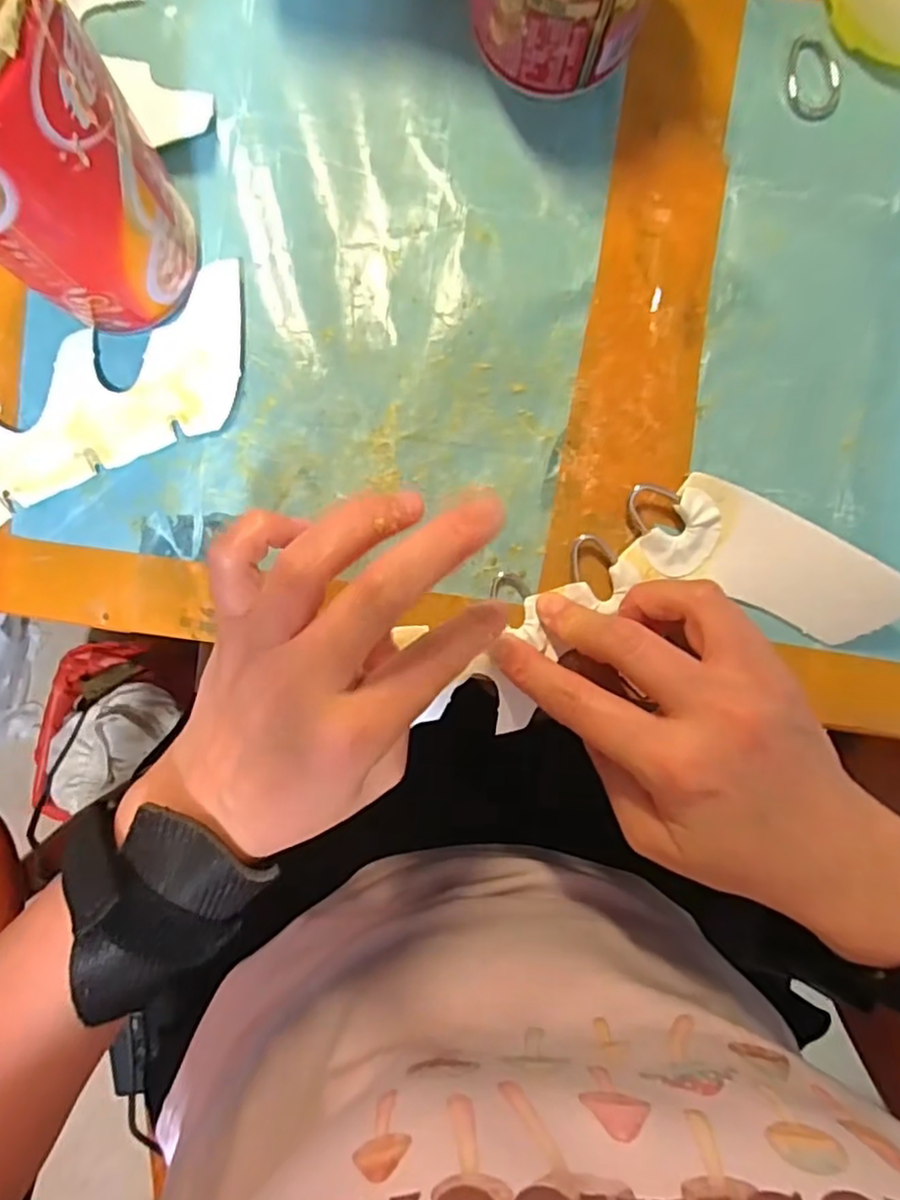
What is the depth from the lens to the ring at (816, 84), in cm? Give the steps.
Edges: (811, 37), (811, 123)
True span parallel to the image plane: about 3.3 cm
Span in pixels = 123 - 37 = 86 px
Focal length: about 660 px
Depth = focal length * true span / span in pixels = 660 * 3.3 / 86 = 25.3 cm
